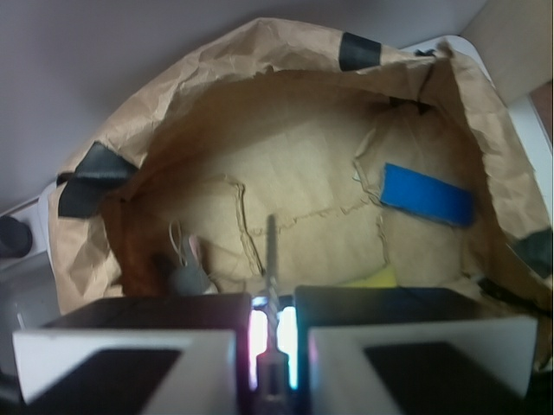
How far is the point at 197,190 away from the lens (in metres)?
0.233

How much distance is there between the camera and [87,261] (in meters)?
0.129

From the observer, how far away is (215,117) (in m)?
0.210

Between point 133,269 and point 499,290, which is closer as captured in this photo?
point 499,290

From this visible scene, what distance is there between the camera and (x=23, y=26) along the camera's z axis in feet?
0.388

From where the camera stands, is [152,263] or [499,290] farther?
[152,263]

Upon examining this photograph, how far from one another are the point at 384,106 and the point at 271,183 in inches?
4.37

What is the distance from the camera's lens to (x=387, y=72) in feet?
0.439

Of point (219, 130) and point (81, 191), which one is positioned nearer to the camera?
point (81, 191)

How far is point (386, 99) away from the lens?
22.5 centimetres

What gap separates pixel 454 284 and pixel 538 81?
0.161 meters

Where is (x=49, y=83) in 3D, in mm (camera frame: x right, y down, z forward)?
(-126, -75, 157)

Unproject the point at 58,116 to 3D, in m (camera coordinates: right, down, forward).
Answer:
(-0.140, -0.065, 0.185)

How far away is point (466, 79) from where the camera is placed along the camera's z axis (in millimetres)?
117

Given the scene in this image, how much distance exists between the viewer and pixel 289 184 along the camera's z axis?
23.4 centimetres

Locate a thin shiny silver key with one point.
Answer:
[273,259]

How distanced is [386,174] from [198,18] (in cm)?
15.9
